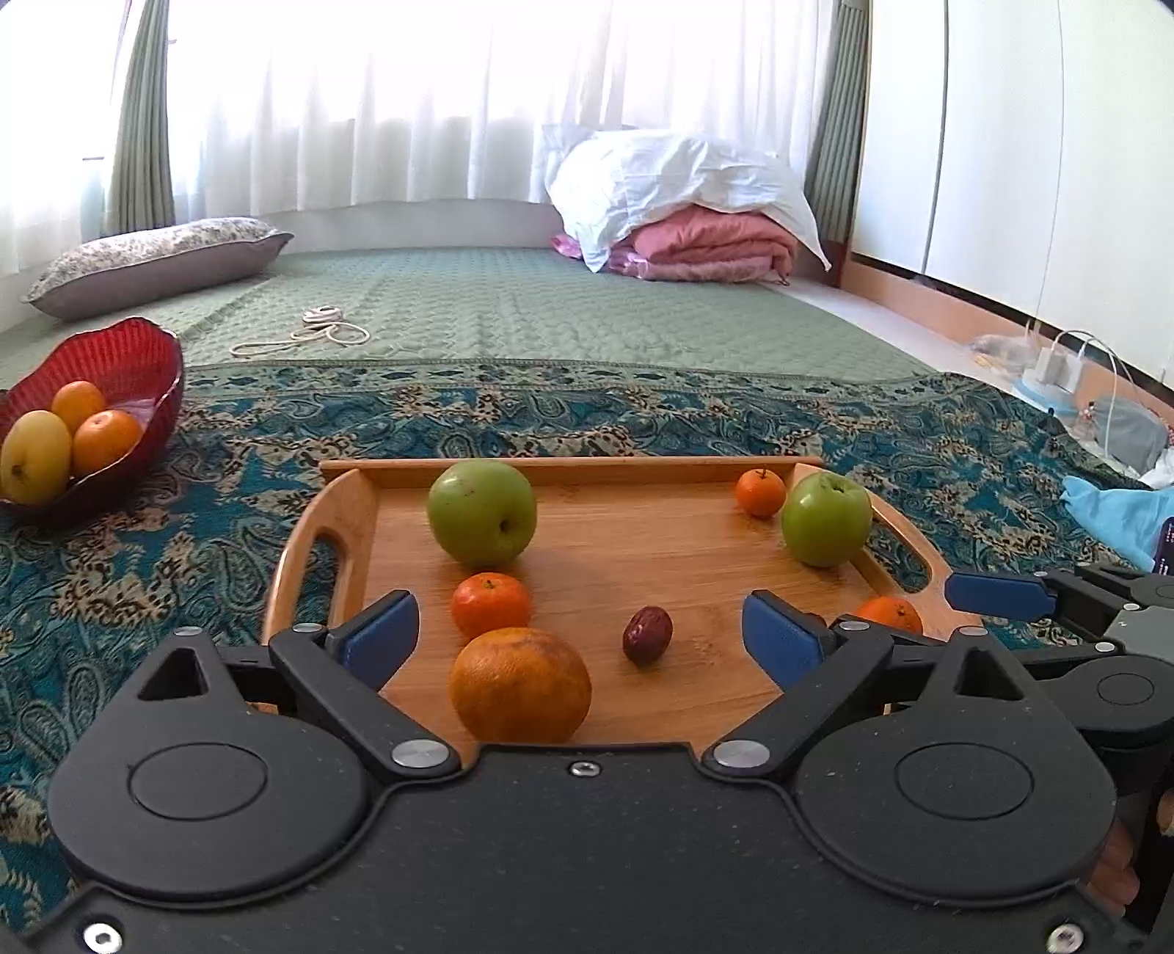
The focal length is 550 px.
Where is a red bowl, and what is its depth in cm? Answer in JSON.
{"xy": [151, 360], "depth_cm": 37.3}
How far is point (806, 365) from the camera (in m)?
0.761
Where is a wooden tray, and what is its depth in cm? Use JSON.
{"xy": [316, 529], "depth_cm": 25.8}
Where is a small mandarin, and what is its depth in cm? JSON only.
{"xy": [490, 604], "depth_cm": 23.2}
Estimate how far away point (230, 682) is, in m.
0.069
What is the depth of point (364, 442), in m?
0.409
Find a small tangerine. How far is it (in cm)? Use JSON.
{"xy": [761, 492], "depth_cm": 35.4}
